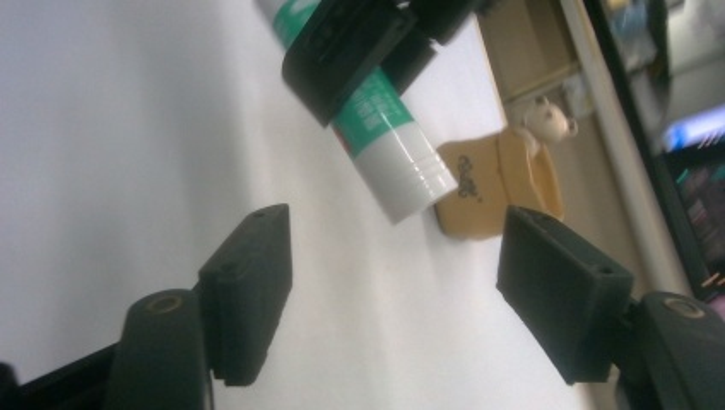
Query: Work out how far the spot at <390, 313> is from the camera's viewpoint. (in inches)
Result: About 8.5 inches
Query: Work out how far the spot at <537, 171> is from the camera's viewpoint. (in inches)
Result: About 11.6 inches
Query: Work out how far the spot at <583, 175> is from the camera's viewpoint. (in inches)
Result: About 59.0 inches
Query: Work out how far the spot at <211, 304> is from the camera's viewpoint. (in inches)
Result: About 2.6 inches
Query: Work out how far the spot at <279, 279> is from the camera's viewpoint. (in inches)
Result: About 3.4 inches
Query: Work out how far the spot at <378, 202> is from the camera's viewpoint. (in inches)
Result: About 4.7 inches
